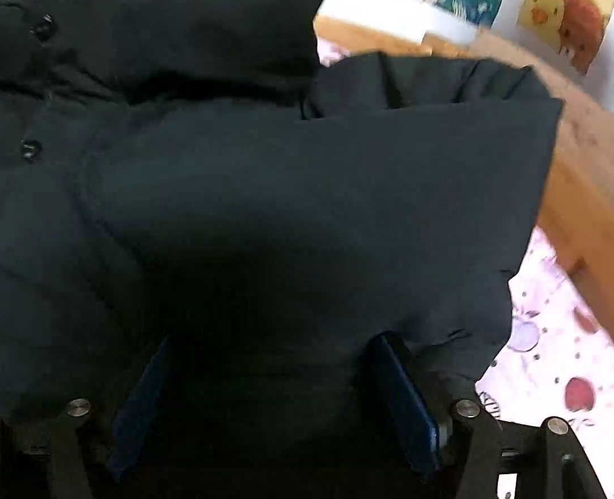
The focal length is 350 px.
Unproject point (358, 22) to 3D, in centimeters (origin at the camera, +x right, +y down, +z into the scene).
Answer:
(8.6, -33.8, 43.8)

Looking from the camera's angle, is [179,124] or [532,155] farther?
[179,124]

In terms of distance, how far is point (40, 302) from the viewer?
0.304ft

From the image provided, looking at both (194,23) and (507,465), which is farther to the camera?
(194,23)

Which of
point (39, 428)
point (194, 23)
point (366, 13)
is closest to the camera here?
point (39, 428)

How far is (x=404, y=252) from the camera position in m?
0.103

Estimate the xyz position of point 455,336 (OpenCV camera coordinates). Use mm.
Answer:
(52, 30, 111)

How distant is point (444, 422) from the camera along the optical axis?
0.067 meters

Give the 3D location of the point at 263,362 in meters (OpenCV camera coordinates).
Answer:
(-0.013, 0.035, 0.103)

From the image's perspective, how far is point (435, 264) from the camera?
104 mm

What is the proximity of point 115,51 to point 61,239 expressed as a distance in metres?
0.103

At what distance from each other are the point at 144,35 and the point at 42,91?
0.081m

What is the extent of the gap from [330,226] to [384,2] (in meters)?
0.490

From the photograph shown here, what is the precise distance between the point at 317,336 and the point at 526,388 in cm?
9.2

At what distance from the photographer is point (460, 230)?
0.341 feet

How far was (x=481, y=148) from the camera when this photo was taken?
0.106m

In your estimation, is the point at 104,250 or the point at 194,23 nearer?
the point at 104,250

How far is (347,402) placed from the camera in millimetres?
100

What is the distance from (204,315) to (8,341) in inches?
2.86

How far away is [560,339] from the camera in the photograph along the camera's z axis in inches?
5.04

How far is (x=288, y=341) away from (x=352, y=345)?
0.066ft

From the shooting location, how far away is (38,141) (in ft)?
0.436

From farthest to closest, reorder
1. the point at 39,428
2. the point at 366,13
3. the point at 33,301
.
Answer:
the point at 366,13 → the point at 33,301 → the point at 39,428
